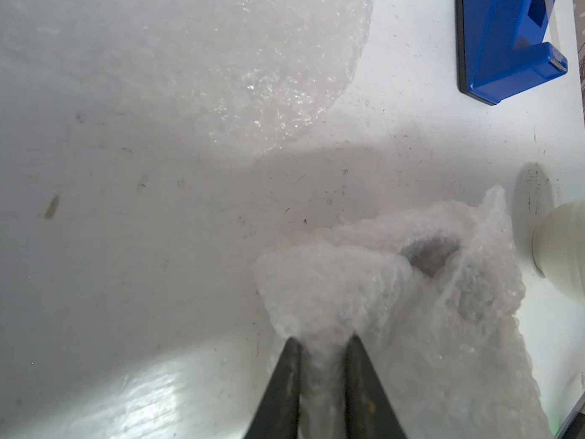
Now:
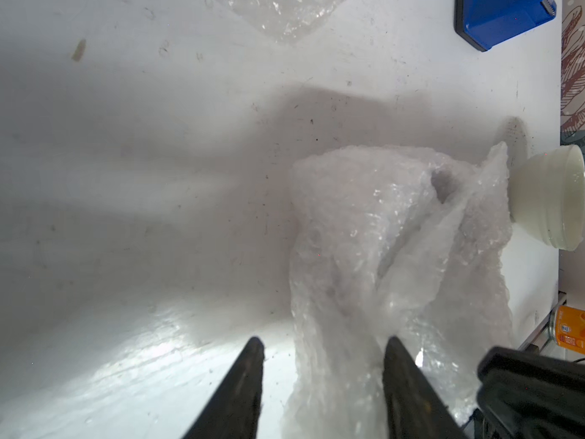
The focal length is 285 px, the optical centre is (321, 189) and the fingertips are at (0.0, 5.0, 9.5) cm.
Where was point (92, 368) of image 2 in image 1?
out of view
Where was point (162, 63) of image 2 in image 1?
[139, 199]
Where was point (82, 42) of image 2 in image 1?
[55, 199]
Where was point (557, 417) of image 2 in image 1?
out of view
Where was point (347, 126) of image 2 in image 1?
[344, 217]
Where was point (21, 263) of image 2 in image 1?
out of view
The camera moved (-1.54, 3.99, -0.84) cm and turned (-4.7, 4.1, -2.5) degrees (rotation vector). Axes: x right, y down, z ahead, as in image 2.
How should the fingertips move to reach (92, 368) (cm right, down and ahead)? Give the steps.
Same point in image 1: out of view, so can't triangulate
Depth by eye ≈ 10.7 cm
Right of the camera ≈ -8.6 cm
Down from the camera ≈ 6.4 cm
From the fingertips = (right, down, depth) - fingertips = (-8.6, 6.4, 10.7) - (0.0, 5.0, 9.5) = (-8.6, 1.4, 1.2) cm
Would the fingertips close on that exact spot? no
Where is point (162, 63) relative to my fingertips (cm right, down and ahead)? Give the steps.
Same point in image 1: (139, 199)
Lens distortion: small
Without the rotation = (139, 199) rotated by (4.7, -4.1, 2.5) degrees = (109, 167)
Parallax in y = 167 - 63 = 104 px
Pixels from centre = 167 - 189 = -22 px
Depth = (focal length * move down - pixels from centre * move ahead) / parallax = (285 * 3.99 - (-22) * (-0.84)) / 104 = (1137.15 - 18.48) / 104 = 1118.67 / 104 = 10.8 cm
Right of the camera ≈ -6.1 cm
Down from the camera ≈ -4.5 cm
From the fingertips = (right, down, depth) - fingertips = (-6.1, -4.5, 10.8) - (0.0, 5.0, 9.5) = (-6.1, -9.5, 1.3) cm
Would the fingertips close on that exact spot? no
